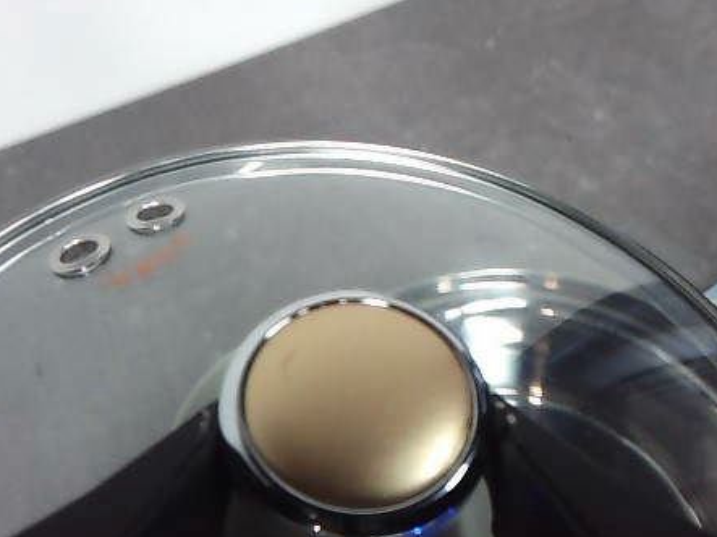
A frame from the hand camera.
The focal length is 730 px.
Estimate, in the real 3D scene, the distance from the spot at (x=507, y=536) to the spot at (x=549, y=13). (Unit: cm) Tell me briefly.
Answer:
I'd say 75.0 cm.
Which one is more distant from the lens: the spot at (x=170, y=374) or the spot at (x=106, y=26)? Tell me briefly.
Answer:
The spot at (x=106, y=26) is further.
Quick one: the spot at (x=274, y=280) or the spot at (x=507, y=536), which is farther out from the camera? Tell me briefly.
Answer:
It would be the spot at (x=274, y=280).
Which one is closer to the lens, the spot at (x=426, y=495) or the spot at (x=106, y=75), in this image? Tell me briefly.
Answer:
The spot at (x=426, y=495) sits closer.
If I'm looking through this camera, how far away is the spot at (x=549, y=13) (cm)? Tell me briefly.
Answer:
It's about 77.2 cm away.
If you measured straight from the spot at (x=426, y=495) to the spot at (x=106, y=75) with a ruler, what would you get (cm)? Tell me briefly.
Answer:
Just about 69.4 cm.
